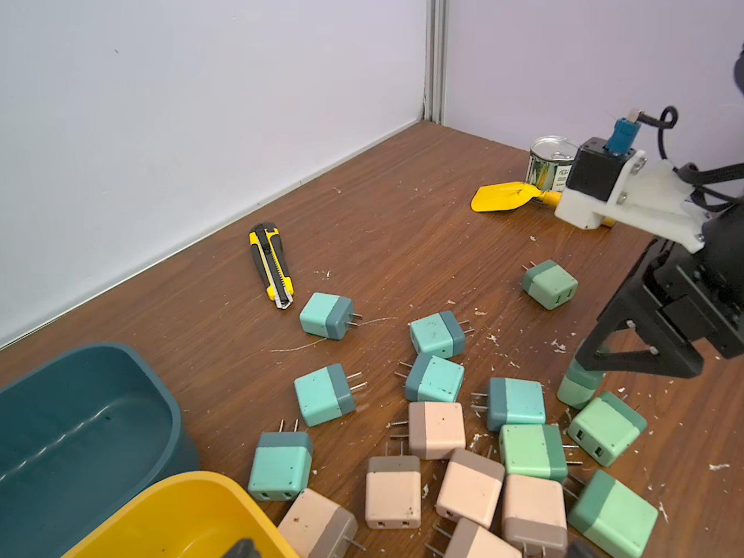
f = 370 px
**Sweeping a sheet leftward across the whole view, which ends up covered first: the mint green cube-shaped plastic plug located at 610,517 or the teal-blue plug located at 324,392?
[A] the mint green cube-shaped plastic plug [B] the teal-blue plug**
A

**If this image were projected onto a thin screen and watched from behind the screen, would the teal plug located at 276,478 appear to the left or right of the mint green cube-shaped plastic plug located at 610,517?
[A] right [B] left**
A

